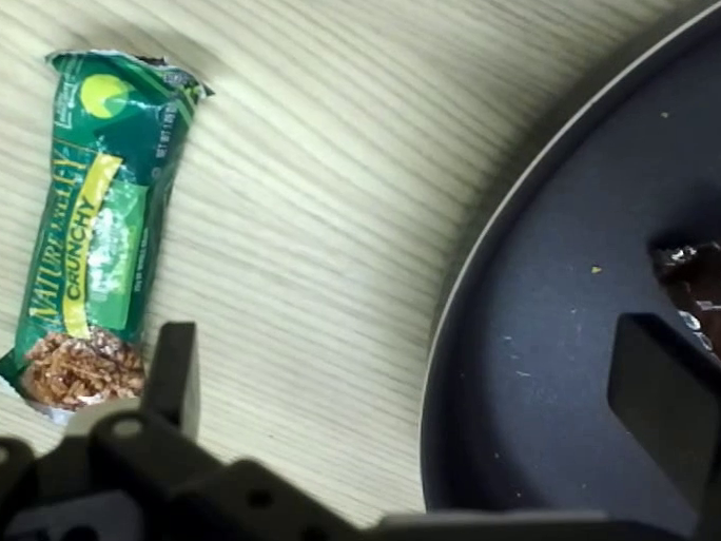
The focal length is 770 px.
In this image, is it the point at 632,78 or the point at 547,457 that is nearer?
the point at 632,78

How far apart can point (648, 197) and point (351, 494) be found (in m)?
0.16

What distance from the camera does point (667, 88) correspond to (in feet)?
0.83

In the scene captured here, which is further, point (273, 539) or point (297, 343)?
point (297, 343)

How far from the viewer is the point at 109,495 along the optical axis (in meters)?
0.10

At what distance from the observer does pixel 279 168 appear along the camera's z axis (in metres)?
0.26

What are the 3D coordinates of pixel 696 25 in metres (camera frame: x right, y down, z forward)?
(0.077, -0.057, 0.190)

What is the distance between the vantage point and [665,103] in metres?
0.26

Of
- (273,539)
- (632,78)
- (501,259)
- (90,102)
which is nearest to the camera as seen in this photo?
(273,539)

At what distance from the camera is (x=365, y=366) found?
29.1 centimetres

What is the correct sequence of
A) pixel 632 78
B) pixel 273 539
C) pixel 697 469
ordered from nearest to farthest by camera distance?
pixel 273 539
pixel 697 469
pixel 632 78

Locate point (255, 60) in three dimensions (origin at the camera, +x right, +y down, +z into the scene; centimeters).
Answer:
(-3.4, -6.8, 24.5)

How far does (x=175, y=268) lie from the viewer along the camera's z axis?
27.1 cm

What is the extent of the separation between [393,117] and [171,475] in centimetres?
17.8

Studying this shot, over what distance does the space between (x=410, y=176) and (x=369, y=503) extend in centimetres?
13.7

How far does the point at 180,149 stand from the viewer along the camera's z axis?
24.3cm

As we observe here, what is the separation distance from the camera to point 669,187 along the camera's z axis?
26.7 cm

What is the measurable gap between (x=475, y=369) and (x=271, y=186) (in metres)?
0.10

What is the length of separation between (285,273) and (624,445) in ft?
0.47

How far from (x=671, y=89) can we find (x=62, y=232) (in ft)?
0.65

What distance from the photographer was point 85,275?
0.791 ft

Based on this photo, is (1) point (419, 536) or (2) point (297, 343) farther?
(2) point (297, 343)

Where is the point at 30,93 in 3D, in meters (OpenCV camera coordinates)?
(-0.109, -0.059, 0.243)
